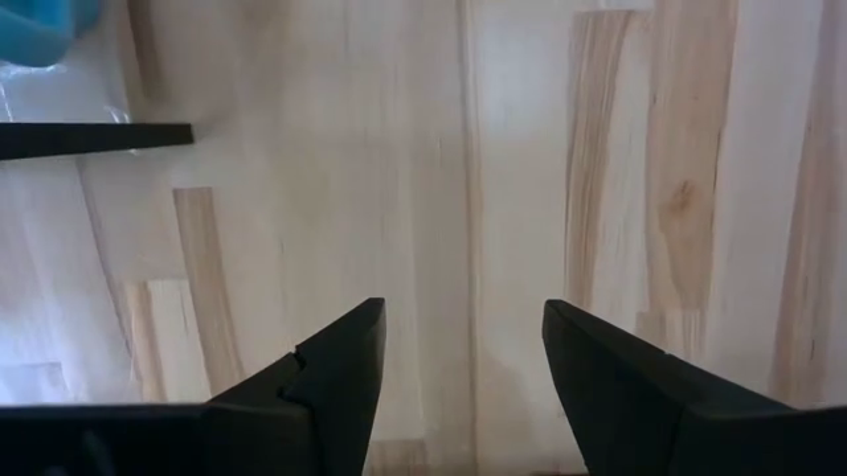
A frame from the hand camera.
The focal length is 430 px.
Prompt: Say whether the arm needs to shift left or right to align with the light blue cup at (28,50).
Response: Left

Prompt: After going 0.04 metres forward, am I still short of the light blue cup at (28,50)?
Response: No

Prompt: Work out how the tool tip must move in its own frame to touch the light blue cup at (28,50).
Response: Left 0.119 metres, up 0.065 metres and forward 0.030 metres

